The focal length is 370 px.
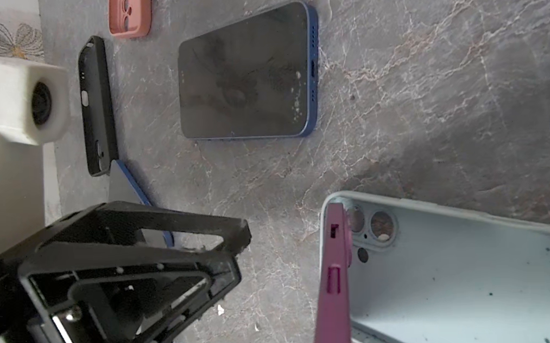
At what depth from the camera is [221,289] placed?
17.8 cm

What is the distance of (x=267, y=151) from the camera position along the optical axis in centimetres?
25.3

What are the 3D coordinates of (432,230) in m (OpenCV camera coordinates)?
(0.073, 0.025, 0.160)

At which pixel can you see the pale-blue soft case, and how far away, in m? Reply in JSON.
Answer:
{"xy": [531, 317], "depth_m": 0.126}

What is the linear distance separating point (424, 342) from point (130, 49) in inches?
15.56

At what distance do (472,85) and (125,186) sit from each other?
1.237 ft

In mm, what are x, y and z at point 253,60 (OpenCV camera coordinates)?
(-11, -65, 247)

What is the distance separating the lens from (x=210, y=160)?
0.310 metres

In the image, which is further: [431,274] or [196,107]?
[196,107]

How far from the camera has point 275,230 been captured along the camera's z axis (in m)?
0.249

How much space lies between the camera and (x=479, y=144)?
14.4 centimetres

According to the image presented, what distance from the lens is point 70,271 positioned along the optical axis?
162 millimetres

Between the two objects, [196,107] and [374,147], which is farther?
[196,107]

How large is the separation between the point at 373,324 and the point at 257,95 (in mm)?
150

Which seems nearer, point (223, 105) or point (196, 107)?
point (223, 105)

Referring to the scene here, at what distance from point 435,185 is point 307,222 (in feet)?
0.288

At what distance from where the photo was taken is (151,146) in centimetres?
39.8

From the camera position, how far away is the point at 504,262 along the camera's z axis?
5.32 inches
